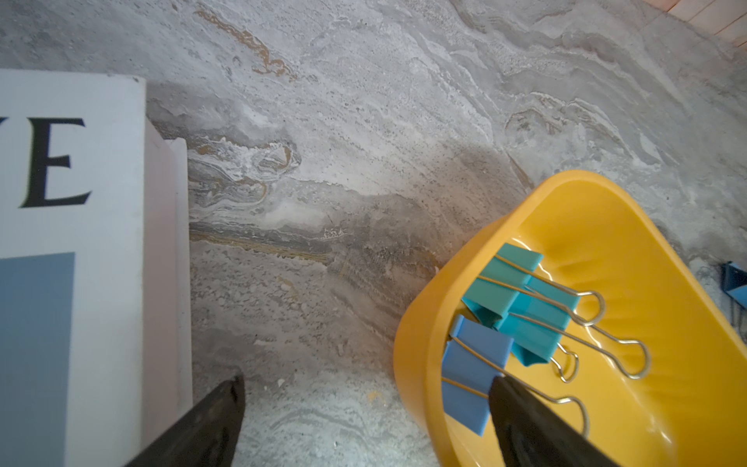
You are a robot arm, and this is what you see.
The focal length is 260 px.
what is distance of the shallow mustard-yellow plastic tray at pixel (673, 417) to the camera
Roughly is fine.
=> 7 inches
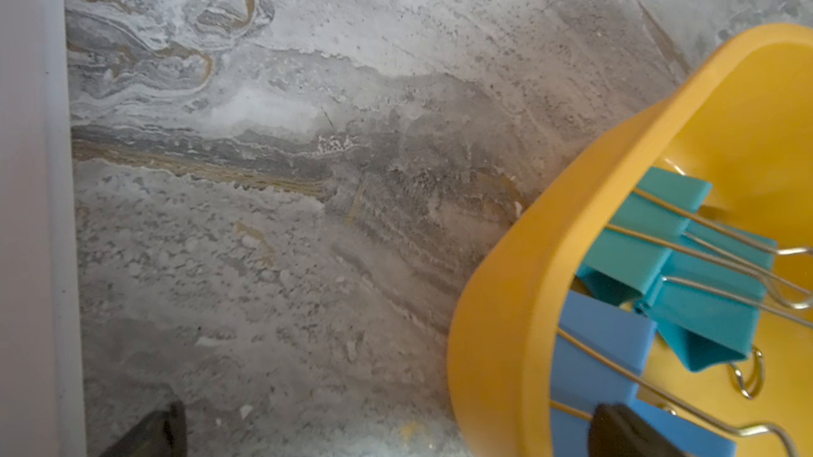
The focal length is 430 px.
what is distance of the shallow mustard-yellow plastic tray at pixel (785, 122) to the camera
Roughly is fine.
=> 5 inches
